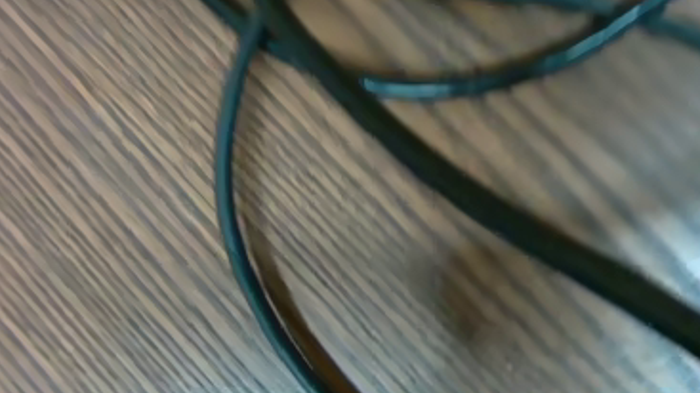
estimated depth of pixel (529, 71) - 5.0 inches
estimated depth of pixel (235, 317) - 5.7 inches
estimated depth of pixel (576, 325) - 4.9 inches
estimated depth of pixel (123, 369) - 6.0 inches
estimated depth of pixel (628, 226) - 4.8 inches
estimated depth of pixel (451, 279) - 5.2 inches
